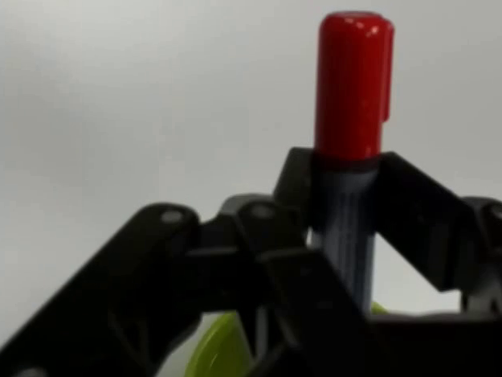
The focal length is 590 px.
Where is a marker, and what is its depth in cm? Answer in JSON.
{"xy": [355, 32], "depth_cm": 14.8}
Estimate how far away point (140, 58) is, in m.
0.336
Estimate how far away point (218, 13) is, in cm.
35.1
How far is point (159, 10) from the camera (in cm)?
35.0
